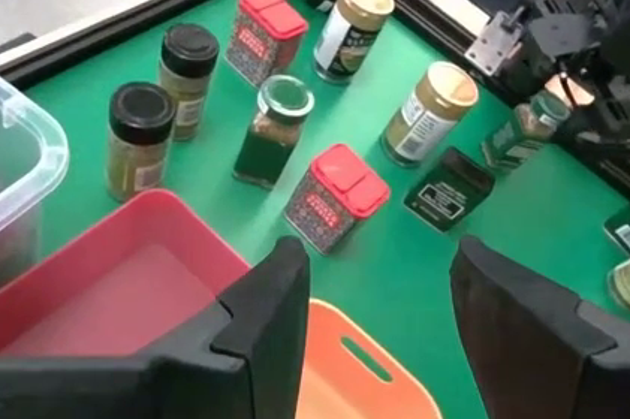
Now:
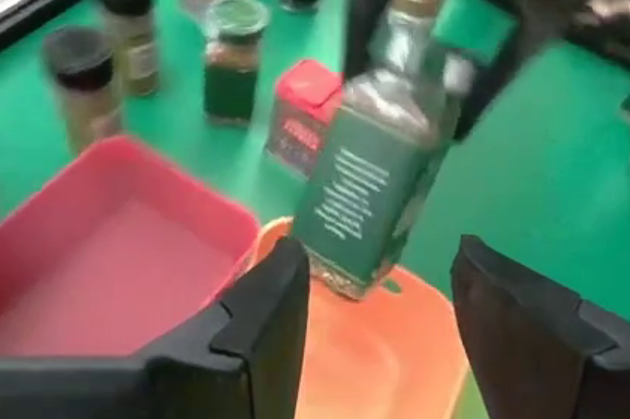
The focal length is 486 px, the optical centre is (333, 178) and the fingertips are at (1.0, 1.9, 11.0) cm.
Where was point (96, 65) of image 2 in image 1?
[157, 125]
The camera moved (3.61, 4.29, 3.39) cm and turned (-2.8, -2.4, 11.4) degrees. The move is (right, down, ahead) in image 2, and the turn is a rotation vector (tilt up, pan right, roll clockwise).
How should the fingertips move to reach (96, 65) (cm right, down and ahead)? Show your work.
Match in image 1: (157, 125)
Lens distortion: small
With the camera's turn undone = (157, 125) rotated by (2.8, 2.4, -11.4) degrees = (170, 136)
Shift in x = 170 - 96 = 74 px
Pixels from centre = 170 - 333 = -163 px
Depth = (focal length * move right - pixels from centre * move ahead) / shift = (486 * 3.61 - (-163) * 3.39) / 74 = (1754.46 - (-552.57)) / 74 = 2307.03 / 74 = 31.2 cm
Right of the camera: about -15.3 cm
Down from the camera: about -7.3 cm
Offset = (right, down, depth) - fingertips = (-15.3, -7.3, 31.2) - (1.0, 1.9, 11.0) = (-16.3, -9.2, 20.2) cm
Between the fingers? no
